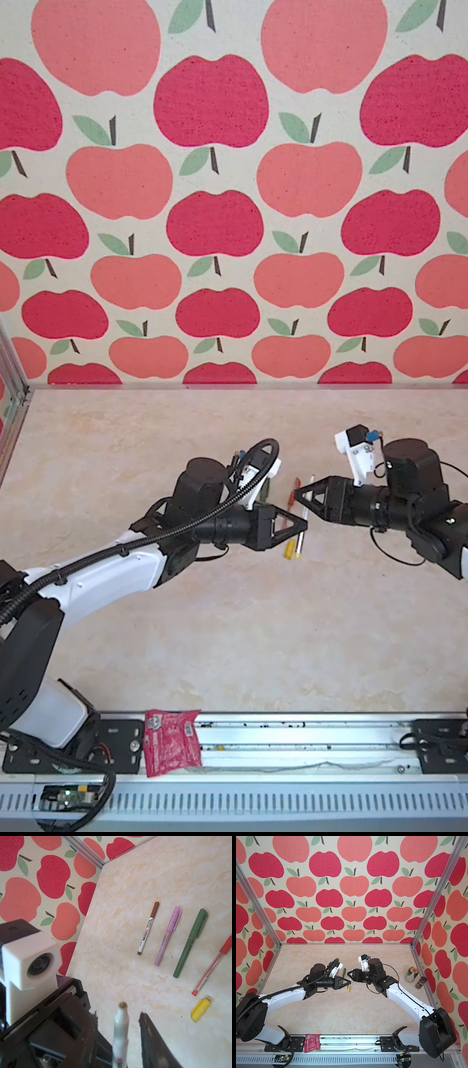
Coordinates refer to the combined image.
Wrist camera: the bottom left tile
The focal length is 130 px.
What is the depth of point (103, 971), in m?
0.447
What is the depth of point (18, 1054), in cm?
10.5
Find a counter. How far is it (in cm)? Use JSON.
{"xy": [192, 876], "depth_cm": 30.6}
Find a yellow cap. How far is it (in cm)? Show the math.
Position in the image: (201, 1009)
Endpoints: (192, 1019), (208, 999)
Size in pixels = sqrt((208 - 192)^2 + (1019 - 999)^2) = 26 px
Actual size ≈ 4.2 cm
Distance = focal length * actual size / size in pixels = 130 * 4.2 / 26 = 21.0 cm
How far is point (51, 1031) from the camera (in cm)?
11.5
